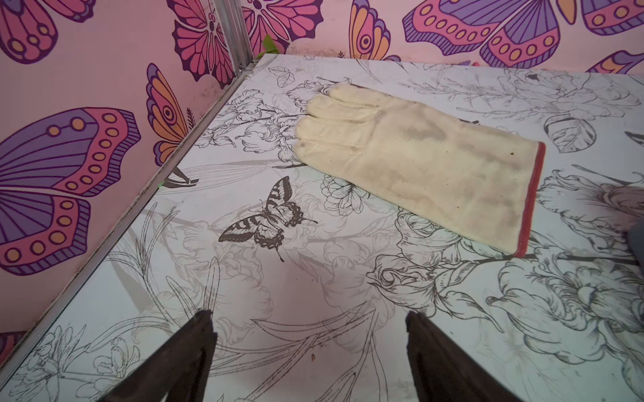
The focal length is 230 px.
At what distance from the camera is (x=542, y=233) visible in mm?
187

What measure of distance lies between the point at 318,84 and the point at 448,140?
0.660 ft

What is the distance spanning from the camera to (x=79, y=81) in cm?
23.7

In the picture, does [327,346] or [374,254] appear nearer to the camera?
[327,346]

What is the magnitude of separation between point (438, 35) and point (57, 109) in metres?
0.49

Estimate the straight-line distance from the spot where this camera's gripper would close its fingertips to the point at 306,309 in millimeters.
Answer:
82

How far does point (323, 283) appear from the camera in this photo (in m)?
0.18

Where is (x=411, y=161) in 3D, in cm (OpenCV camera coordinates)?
(9.8, -3.3, 22.1)

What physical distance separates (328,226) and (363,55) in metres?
0.33

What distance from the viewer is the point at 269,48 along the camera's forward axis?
44.5 cm

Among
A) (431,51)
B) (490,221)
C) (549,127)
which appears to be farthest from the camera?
(431,51)

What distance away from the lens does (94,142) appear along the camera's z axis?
0.845 feet

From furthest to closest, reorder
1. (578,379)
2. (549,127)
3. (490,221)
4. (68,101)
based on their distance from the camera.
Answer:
(549,127), (68,101), (490,221), (578,379)

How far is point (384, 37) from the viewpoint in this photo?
37.2cm

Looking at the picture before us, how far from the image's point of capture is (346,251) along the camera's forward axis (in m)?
0.19

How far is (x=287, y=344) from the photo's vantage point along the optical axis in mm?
160

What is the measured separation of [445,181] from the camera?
0.21 m

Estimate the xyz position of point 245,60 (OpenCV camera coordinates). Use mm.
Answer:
(-132, -255, 451)

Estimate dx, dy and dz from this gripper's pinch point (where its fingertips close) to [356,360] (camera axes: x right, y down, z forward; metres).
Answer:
(0.030, 0.053, 0.056)

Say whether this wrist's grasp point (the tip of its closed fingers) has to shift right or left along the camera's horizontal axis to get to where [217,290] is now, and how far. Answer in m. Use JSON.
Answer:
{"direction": "left", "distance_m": 0.078}

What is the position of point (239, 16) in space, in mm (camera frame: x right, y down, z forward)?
(-130, -308, 412)

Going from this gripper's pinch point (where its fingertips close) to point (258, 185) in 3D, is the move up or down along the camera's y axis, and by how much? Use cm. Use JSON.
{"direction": "up", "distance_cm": 6.2}

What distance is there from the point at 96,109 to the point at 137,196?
11.0 centimetres

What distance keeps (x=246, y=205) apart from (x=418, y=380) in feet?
0.62

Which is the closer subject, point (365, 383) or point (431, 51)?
point (365, 383)

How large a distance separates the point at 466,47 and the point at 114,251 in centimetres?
51.8

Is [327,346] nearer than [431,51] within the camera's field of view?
Yes
